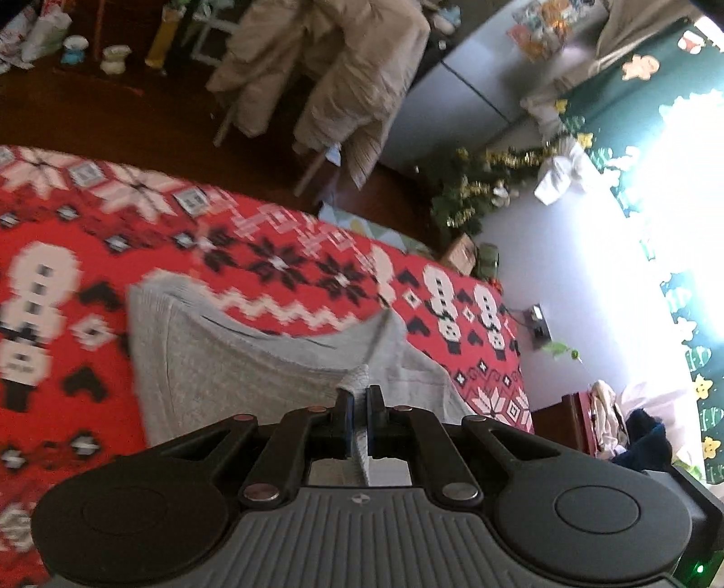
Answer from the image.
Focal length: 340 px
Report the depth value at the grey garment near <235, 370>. 25.9 cm
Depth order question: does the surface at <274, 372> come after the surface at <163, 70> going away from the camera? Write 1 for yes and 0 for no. 0
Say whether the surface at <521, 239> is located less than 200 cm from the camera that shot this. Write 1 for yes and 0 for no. 1
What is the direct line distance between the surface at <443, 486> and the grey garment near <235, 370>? 23.1 cm
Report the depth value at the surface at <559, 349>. 109.1 cm
